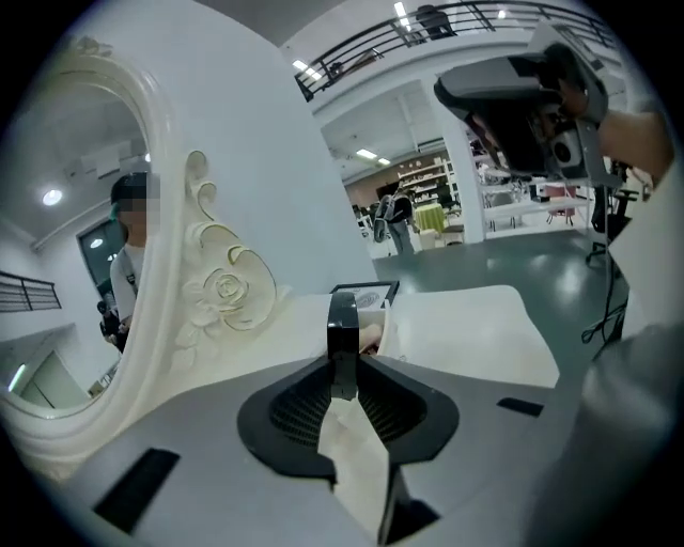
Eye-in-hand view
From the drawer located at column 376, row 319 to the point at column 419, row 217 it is 327.5 centimeters.
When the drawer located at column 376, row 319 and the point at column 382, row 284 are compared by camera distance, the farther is the point at column 382, row 284.
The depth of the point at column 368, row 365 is 8.7 centimeters.
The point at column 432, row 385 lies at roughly 6.0 centimeters from the camera.
